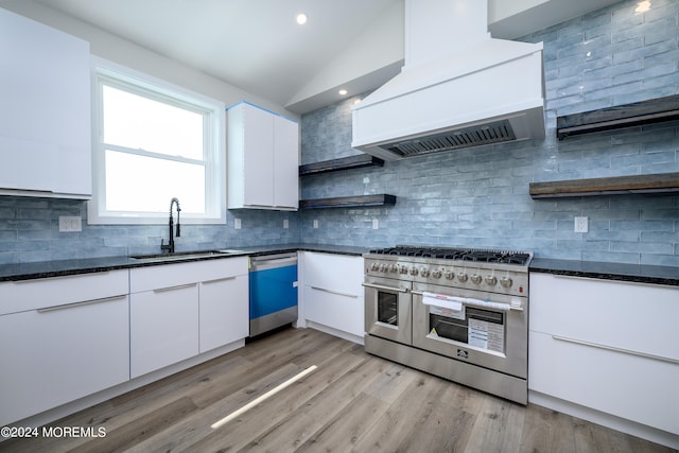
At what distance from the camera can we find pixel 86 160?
195cm

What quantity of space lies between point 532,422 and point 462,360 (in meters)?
0.50

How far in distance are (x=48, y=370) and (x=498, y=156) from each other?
3.49m

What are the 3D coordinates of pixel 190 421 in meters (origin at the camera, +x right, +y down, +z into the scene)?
(-0.90, 1.17, 1.71)

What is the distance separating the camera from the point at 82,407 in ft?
5.94

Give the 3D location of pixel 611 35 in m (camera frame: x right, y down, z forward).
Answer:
(1.94, -1.36, 2.03)

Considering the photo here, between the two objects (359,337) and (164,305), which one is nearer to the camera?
(164,305)

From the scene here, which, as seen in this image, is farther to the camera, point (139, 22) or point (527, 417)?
point (139, 22)

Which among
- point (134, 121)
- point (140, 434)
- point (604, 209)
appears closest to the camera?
point (140, 434)

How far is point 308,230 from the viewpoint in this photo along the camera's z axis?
4.02 meters

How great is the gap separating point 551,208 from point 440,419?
5.76 ft

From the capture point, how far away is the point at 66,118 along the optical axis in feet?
6.09

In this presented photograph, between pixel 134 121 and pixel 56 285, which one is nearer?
pixel 56 285

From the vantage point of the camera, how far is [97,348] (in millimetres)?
1812

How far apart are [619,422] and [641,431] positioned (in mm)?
89

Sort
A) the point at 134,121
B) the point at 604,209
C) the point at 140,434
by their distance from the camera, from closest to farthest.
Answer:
the point at 140,434
the point at 604,209
the point at 134,121

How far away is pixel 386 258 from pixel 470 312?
0.75 meters

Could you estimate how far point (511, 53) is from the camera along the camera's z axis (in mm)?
1784

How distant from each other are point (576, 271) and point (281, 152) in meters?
2.96

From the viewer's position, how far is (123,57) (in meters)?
2.43

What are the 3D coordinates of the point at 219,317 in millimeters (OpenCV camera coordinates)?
(-1060, 803, 2502)

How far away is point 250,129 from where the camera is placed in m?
3.08

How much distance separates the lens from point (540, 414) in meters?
1.78
